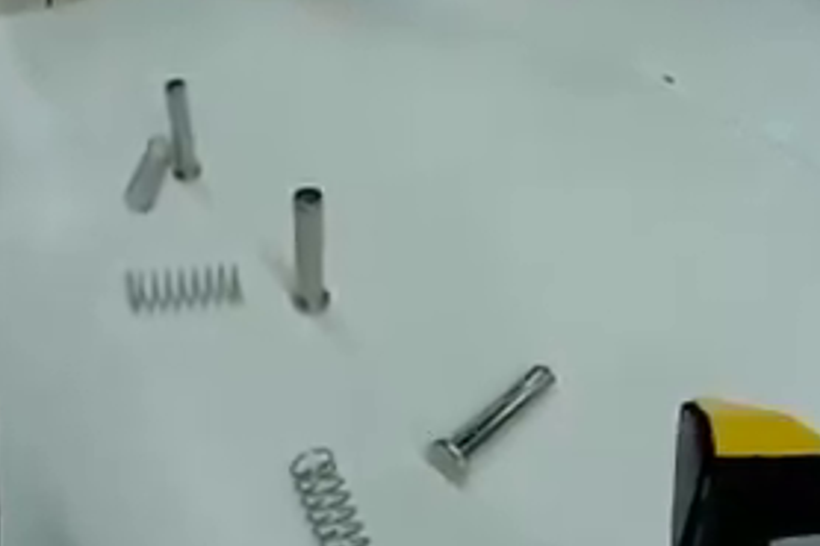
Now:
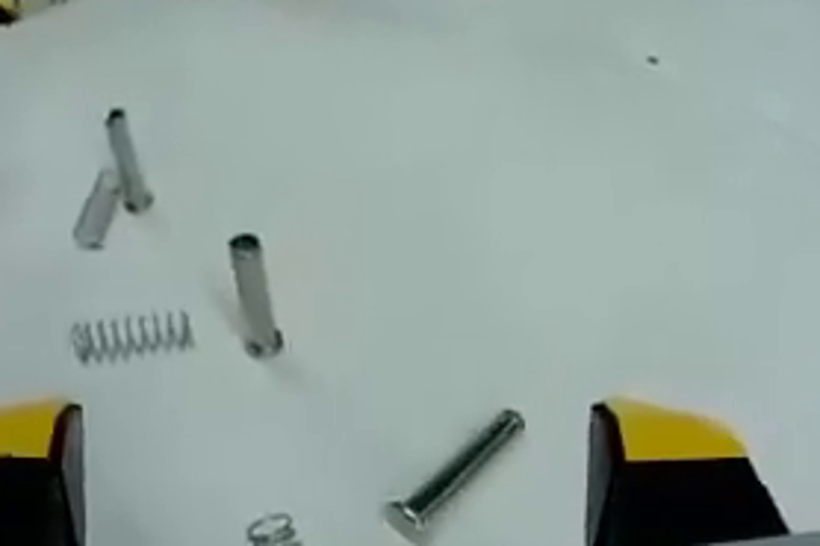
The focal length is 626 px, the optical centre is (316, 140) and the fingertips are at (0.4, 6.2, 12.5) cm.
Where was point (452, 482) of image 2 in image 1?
[490, 424]
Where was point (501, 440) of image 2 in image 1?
[535, 391]
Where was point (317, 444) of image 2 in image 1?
[359, 389]
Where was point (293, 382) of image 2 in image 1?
[336, 336]
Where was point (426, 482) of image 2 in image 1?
[465, 423]
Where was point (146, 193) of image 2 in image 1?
[194, 163]
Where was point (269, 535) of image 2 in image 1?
[312, 470]
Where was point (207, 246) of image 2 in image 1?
[257, 211]
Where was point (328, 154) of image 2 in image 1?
[369, 139]
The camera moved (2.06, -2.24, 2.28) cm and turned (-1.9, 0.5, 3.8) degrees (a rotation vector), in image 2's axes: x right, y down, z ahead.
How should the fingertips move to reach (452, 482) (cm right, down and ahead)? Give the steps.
Same point in image 1: (490, 424)
Lens distortion: too large to triangulate
Depth ≈ 18.3 cm
Right of the camera ≈ 4.5 cm
Down from the camera ≈ 11.4 cm
From the fingertips = (right, down, depth) - fingertips = (4.5, 11.4, 18.3) - (0.4, 6.2, 12.5) = (4.1, 5.2, 5.8) cm
Between the fingers? no
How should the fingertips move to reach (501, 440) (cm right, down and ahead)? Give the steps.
Same point in image 1: (535, 391)
Lens distortion: too large to triangulate
Depth ≈ 19.6 cm
Right of the camera ≈ 6.5 cm
Down from the camera ≈ 10.6 cm
From the fingertips = (right, down, depth) - fingertips = (6.5, 10.6, 19.6) - (0.4, 6.2, 12.5) = (6.1, 4.4, 7.1) cm
Between the fingers? no
